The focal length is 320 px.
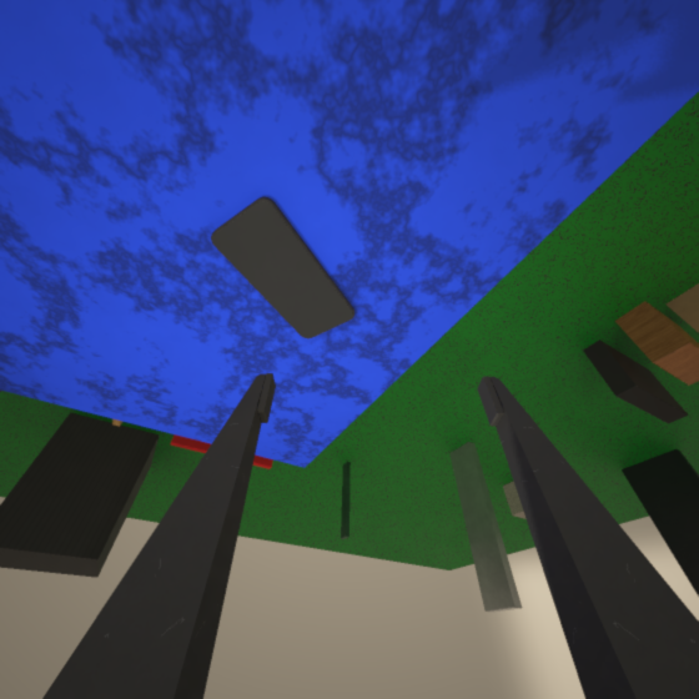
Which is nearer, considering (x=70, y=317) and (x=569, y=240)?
(x=70, y=317)

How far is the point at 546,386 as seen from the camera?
189.0 cm

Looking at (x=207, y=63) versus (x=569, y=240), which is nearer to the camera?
(x=207, y=63)

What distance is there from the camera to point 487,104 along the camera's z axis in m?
0.240

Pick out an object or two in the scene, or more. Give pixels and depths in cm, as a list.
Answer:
- phone (282,268): 33.2 cm

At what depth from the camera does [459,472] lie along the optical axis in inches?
91.10

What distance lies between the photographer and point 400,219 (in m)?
0.302

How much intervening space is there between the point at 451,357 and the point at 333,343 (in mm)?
1434

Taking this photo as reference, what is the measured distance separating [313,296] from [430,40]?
0.741ft

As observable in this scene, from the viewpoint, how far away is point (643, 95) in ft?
0.771

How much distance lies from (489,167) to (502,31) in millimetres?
83

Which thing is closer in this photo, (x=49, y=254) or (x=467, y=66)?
(x=467, y=66)

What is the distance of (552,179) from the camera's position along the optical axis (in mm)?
275

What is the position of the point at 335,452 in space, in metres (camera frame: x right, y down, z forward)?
(-0.113, 0.808, 2.498)

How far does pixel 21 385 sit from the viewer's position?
19.24 inches

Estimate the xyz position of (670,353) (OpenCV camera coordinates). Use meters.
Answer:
(1.308, 0.018, 1.296)

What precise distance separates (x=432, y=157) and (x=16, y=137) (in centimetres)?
34.1

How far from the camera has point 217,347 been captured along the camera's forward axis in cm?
42.6
